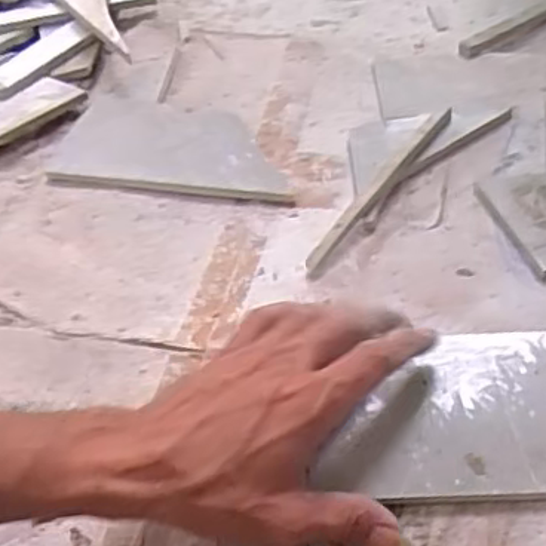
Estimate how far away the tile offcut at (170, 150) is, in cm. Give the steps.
Opposite edges: (47, 164), (293, 190)
True span ≈ 18.8 cm
Span in the image = √((293 - 47)² + (190 - 164)²) = 247 px
Focal length ≈ 840 px
Distance from the camera = focal length × true span / span in the image = 840 × 18.8 / 247 = 63.9 cm
